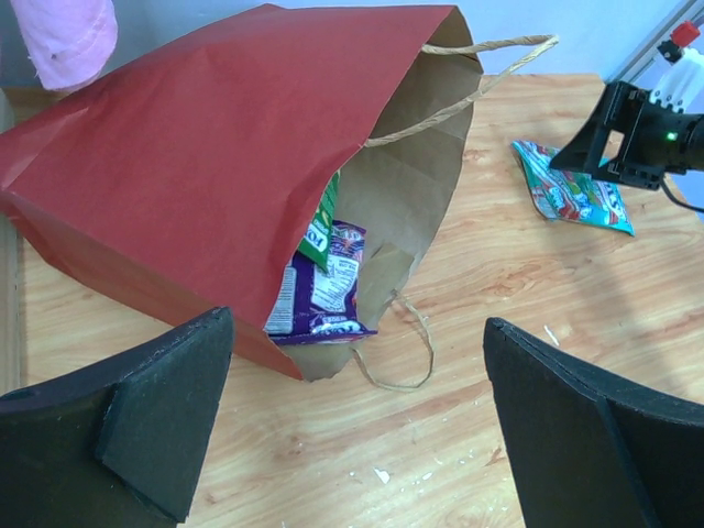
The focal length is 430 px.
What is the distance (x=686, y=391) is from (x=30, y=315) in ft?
2.281

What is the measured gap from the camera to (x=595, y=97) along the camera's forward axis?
73.5 cm

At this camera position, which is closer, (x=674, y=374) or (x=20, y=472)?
(x=20, y=472)

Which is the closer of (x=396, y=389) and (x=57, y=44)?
(x=57, y=44)

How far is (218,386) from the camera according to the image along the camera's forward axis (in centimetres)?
13.6

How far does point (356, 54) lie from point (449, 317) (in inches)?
11.64

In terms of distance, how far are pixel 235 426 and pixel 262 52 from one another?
0.291 m

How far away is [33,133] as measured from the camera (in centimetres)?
28.8

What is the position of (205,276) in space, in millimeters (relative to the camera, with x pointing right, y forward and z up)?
(-84, 236, -5)

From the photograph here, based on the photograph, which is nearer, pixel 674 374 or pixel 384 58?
pixel 384 58

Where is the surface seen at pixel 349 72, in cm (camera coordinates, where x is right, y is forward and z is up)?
(-0.6, 24.9, 11.4)

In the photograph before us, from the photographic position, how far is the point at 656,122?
0.456m

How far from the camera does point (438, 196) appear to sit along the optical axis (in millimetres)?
429

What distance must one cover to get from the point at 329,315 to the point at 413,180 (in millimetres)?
166

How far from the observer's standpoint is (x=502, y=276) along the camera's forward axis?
1.672ft

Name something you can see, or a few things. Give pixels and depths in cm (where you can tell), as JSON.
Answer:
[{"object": "paper bag", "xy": [198, 165], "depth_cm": 26.0}, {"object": "green packet", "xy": [319, 226]}, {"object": "purple packet", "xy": [319, 292], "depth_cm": 39.3}]

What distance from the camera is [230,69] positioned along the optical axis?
11.00 inches

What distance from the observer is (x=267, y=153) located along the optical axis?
0.251 m
